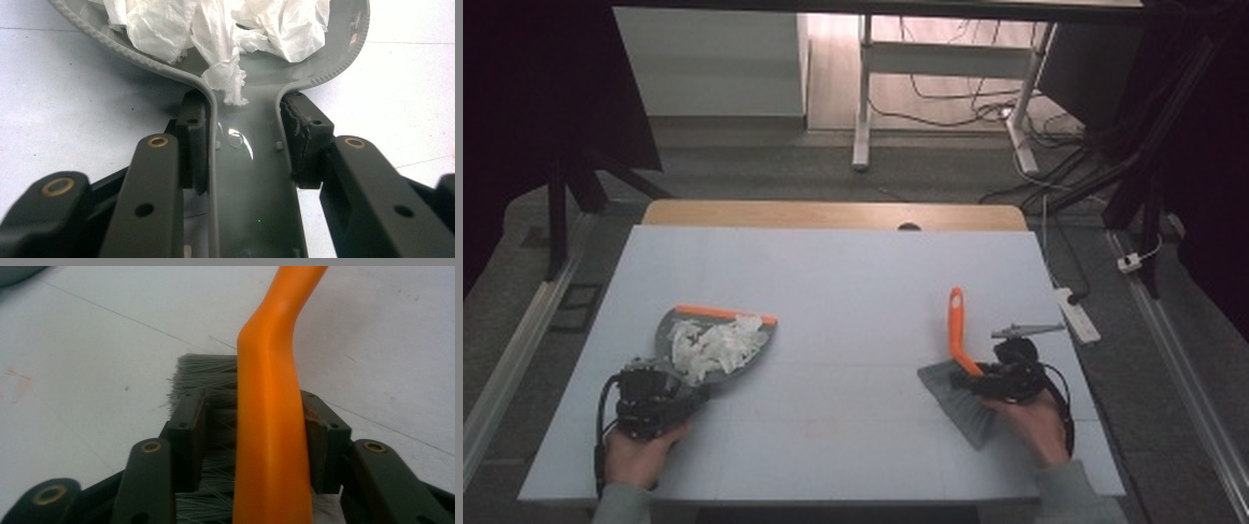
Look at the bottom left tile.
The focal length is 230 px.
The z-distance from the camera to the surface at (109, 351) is 0.181 m.
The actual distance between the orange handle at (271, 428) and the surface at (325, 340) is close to 0.075 m.
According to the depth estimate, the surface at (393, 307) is 0.122 m from the camera.
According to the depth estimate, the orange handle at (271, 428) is 0.077 m from the camera.
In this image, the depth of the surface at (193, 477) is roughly 0.074 m.
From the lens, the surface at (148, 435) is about 0.141 m away.
